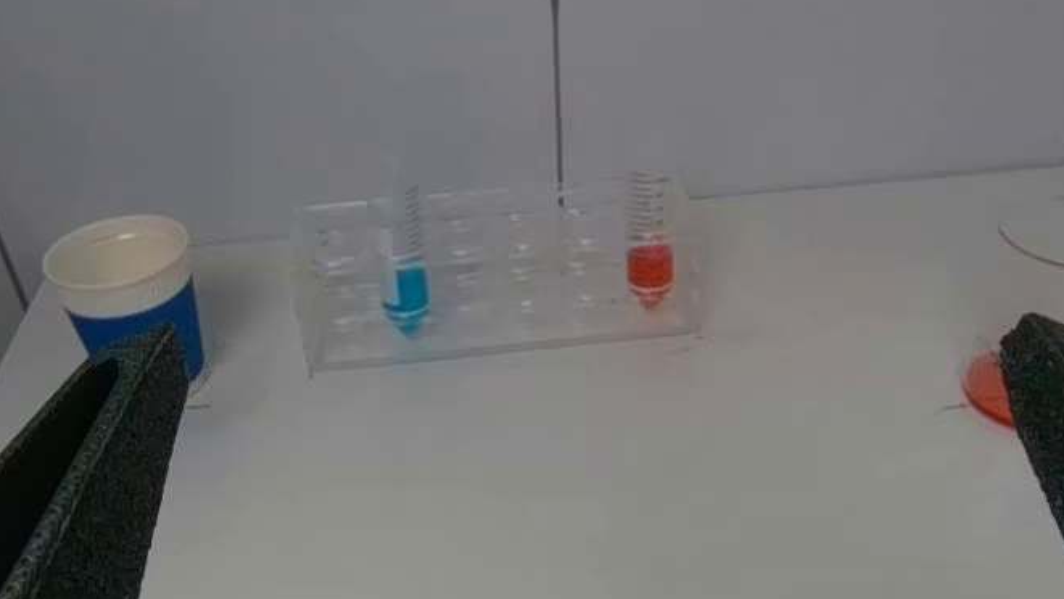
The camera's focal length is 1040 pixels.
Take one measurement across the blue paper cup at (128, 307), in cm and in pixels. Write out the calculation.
Actual size: about 6.5 cm
Edges: (70, 316), (195, 298)
Apparent size = sqrt((195 - 70)^2 + (316 - 298)^2) = 126 px
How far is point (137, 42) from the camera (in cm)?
66.5
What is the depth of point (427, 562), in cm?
50.4
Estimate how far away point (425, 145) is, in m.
0.727
